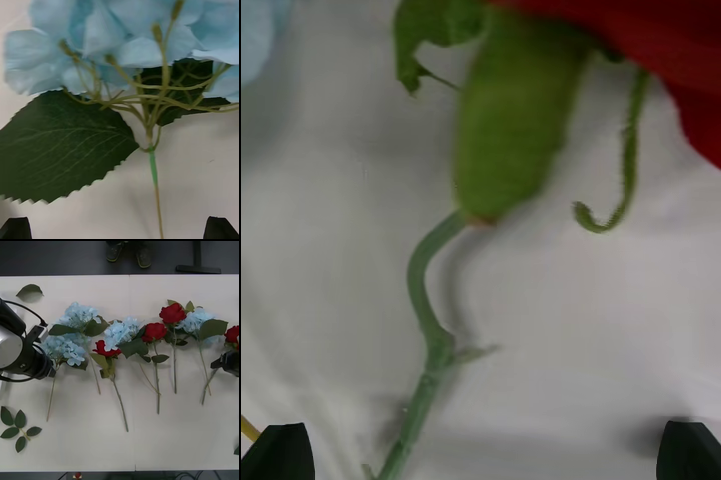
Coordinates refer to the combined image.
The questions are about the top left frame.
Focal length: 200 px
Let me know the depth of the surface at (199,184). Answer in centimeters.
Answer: About 19.9 cm from the camera.
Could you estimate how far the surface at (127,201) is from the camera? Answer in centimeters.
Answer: About 20.5 cm from the camera.
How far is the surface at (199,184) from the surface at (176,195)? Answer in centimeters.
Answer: About 2.6 cm apart.
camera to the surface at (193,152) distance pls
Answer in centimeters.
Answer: Roughly 18.9 cm from the viewpoint.
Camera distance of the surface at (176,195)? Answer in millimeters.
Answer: Looks like 202 mm.
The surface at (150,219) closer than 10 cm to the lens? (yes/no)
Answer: No.
